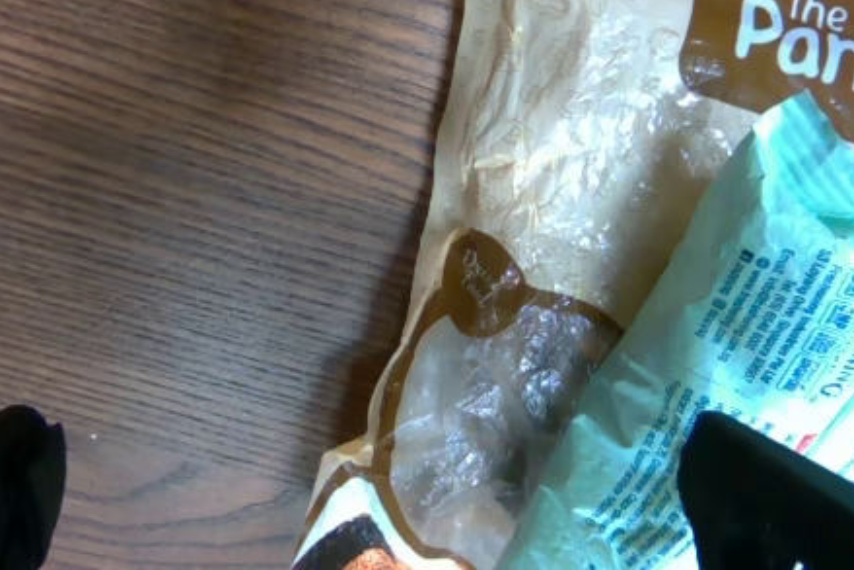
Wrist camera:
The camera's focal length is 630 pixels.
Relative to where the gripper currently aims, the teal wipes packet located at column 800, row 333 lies 6.9cm right and 1.5cm up.
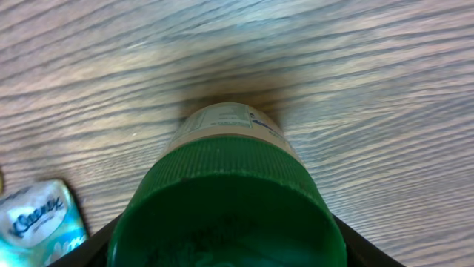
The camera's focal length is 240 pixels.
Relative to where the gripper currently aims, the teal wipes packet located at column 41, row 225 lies 10.9cm left and 3.2cm down.
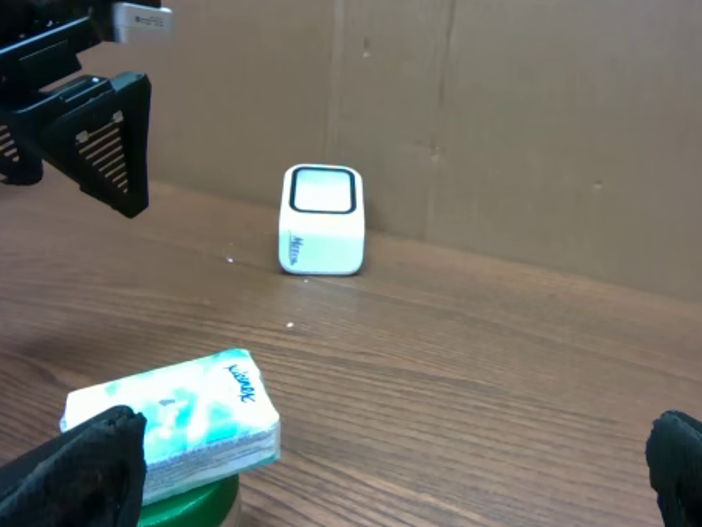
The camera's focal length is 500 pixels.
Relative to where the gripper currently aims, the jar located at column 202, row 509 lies 7.8cm left and 9.5cm down.
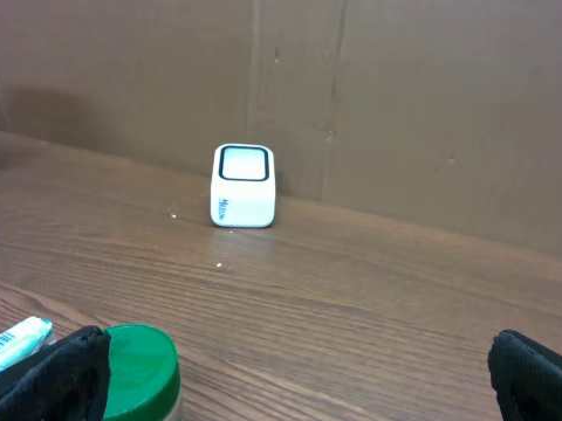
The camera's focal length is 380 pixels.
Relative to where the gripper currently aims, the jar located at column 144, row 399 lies 8.1cm left and 9.1cm down.
